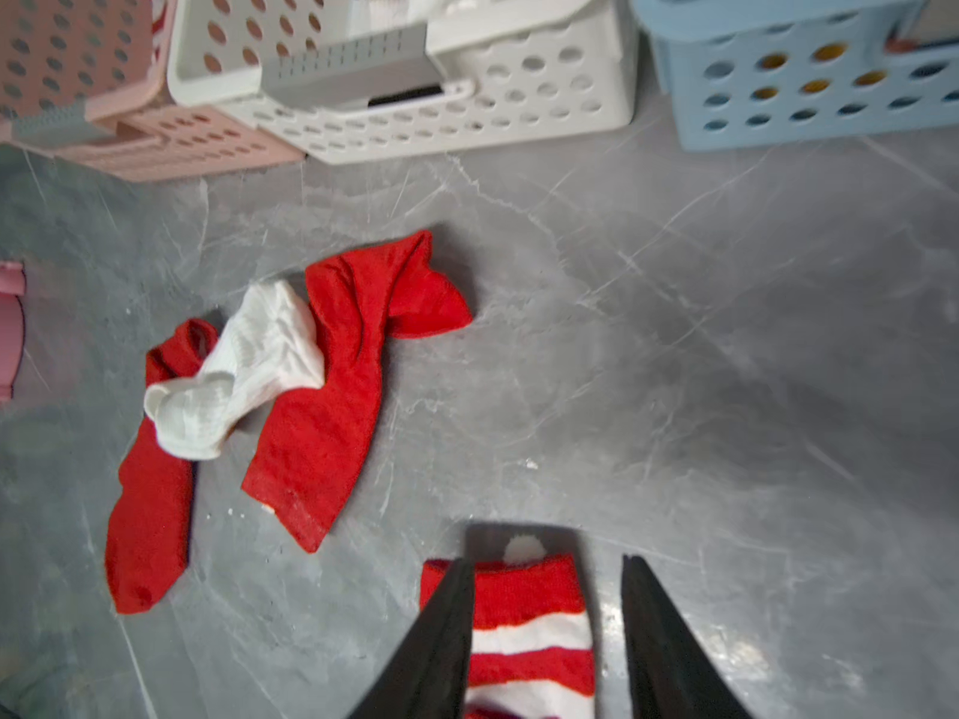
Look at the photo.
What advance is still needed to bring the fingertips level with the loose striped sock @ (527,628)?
1.7 in

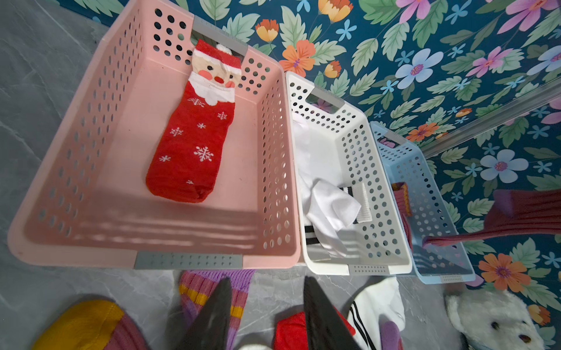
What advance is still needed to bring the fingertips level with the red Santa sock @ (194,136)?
8.0 in

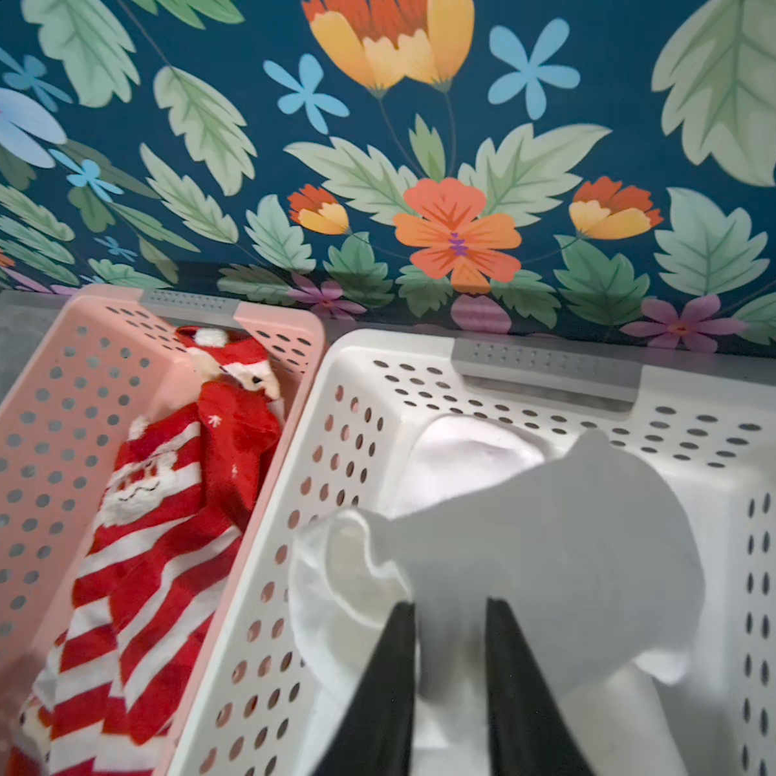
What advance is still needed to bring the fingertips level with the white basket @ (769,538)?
2.9 in

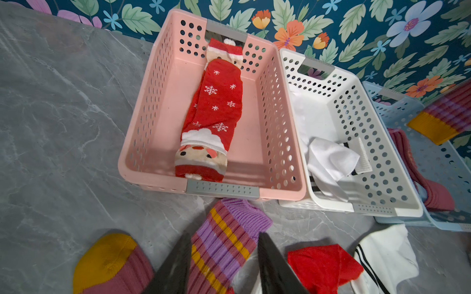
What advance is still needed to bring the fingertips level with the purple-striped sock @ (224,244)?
3.1 in

